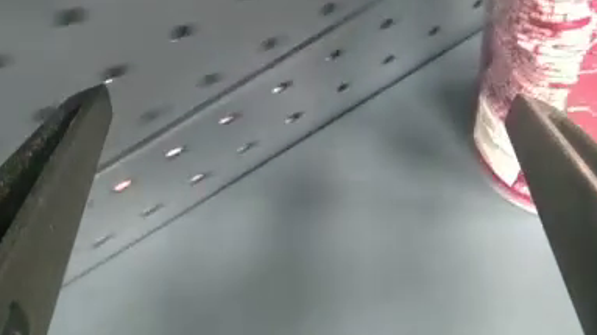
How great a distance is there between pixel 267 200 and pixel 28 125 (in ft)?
0.344

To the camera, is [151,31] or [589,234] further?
[151,31]

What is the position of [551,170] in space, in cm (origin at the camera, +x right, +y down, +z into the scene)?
(5.2, 0.0, 10.8)

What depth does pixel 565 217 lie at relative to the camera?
0.104m

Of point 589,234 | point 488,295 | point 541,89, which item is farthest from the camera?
point 488,295

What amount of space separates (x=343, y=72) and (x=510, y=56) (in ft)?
0.272

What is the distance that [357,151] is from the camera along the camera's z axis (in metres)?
0.231

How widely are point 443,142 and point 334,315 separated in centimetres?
8.7

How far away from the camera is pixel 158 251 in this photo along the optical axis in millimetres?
226

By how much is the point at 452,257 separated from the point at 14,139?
162 millimetres

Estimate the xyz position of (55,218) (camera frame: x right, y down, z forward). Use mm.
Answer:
(-45, 9, 93)

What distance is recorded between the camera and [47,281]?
0.092 m

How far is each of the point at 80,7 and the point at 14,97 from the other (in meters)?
0.035

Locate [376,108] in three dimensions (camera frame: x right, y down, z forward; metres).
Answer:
(0.036, -0.028, 0.239)

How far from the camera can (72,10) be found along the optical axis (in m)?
0.134

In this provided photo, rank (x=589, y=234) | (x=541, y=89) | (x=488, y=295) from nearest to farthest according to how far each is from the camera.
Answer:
(x=589, y=234) < (x=541, y=89) < (x=488, y=295)

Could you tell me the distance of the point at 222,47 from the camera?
17.2 cm

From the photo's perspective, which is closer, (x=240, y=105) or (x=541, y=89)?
(x=541, y=89)

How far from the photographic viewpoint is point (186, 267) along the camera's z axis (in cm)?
22.0

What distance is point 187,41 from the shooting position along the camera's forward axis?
0.162m

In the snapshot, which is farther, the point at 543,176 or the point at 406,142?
the point at 406,142

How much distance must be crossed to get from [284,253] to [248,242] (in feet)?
0.054

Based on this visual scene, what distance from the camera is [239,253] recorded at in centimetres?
21.9
